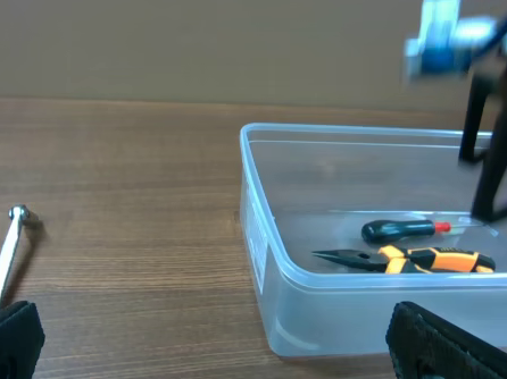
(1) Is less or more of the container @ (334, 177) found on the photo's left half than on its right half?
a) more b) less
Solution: b
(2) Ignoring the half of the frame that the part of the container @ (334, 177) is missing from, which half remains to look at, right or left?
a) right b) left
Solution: a
